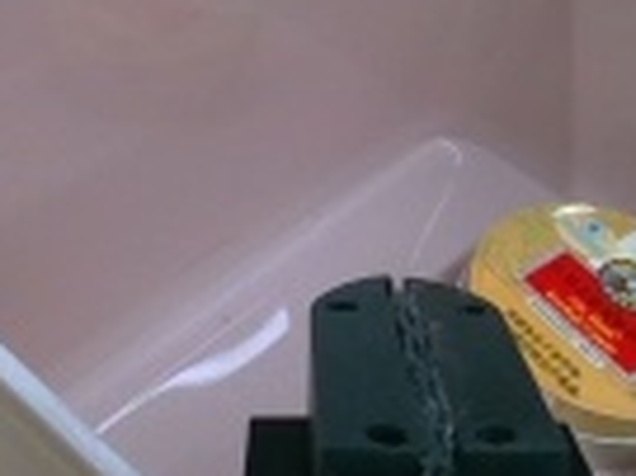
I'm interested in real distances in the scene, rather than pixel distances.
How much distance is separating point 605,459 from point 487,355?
0.163 metres

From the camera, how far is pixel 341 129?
280 mm

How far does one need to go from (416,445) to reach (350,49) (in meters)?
0.188

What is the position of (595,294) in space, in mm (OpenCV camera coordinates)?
(70, 15, 257)

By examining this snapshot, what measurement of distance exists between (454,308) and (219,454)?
0.130 meters

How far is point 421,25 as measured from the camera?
278 millimetres

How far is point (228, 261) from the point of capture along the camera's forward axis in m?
0.270

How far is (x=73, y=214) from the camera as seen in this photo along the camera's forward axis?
0.685 feet

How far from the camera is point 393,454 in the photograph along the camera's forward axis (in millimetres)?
82

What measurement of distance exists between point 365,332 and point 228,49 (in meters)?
0.123

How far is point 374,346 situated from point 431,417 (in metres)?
0.016

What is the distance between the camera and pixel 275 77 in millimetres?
241

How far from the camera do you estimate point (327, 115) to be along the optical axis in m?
0.269

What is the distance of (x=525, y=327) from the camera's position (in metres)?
0.246

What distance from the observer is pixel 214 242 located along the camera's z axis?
0.858ft

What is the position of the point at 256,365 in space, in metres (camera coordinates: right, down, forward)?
(-0.015, 0.032, 0.256)

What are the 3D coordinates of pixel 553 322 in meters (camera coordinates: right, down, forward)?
(0.057, 0.021, 0.249)
